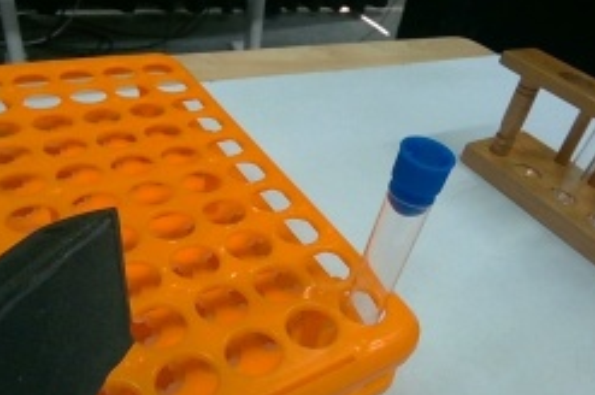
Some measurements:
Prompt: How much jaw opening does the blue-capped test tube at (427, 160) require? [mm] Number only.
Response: 13

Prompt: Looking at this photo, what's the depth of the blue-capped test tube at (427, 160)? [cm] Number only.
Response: 15.0

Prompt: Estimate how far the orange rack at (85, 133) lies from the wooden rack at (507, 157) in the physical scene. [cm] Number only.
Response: 27.0

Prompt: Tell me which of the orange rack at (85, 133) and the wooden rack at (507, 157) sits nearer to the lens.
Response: orange rack

